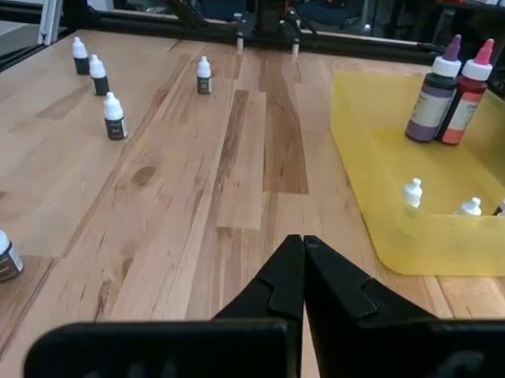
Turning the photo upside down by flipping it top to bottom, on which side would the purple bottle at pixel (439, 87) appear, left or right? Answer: right
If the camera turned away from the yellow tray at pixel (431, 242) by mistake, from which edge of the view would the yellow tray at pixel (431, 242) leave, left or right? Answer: right
